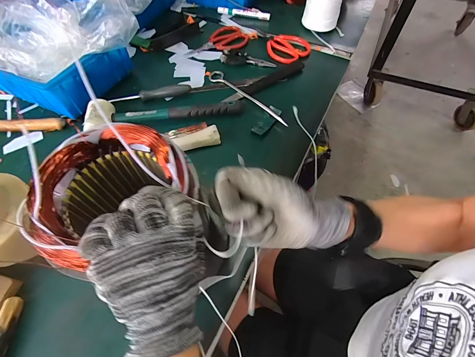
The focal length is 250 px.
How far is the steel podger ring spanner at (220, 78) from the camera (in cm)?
50.9
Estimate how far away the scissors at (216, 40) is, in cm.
59.8
